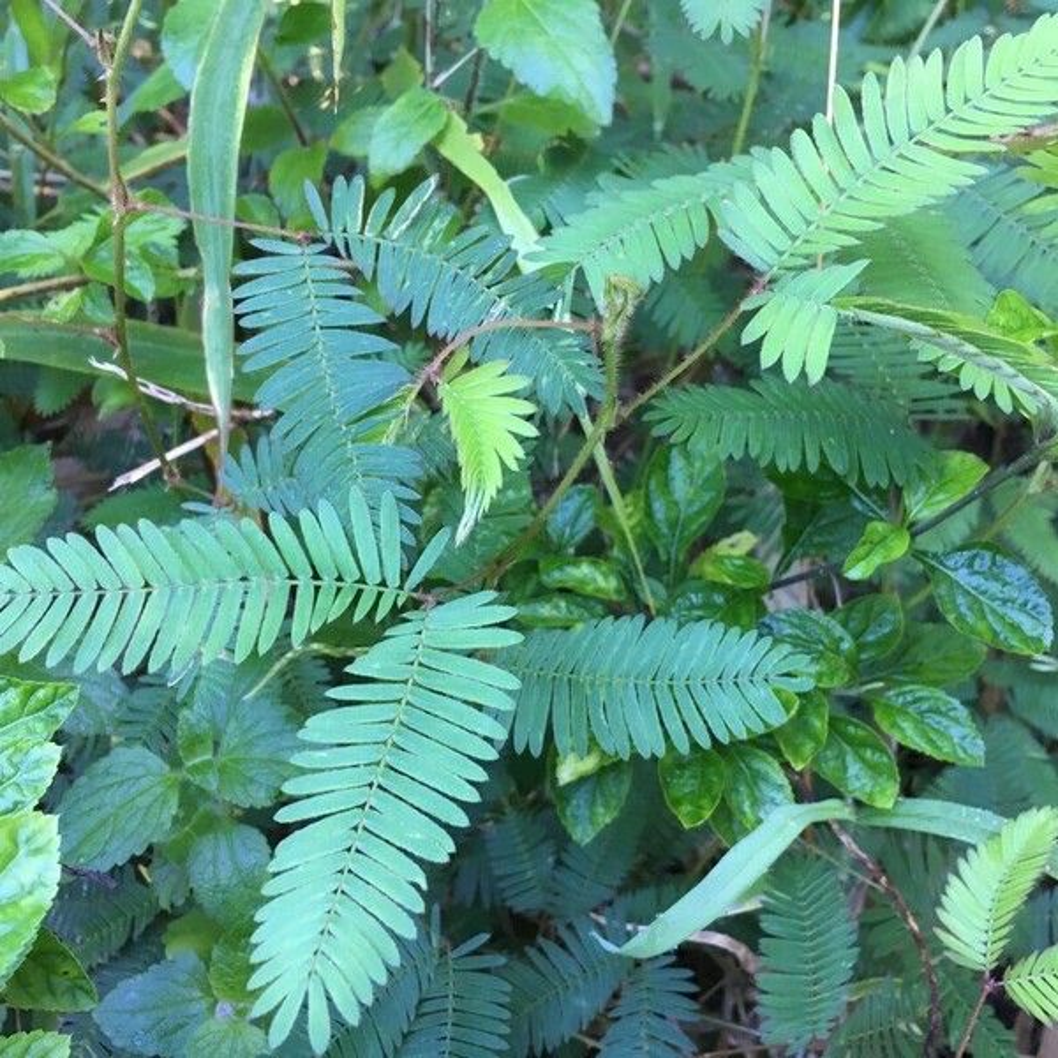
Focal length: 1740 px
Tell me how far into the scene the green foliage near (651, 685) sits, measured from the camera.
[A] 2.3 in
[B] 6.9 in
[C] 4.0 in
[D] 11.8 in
D

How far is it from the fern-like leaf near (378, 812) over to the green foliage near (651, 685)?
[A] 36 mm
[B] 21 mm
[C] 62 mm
C

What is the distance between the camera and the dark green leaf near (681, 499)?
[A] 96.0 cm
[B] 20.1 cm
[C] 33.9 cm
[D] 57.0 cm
C

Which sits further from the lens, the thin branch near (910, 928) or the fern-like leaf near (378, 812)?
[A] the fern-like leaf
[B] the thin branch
B

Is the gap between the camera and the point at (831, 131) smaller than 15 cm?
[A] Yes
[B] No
B

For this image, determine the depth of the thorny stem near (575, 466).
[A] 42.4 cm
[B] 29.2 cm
B

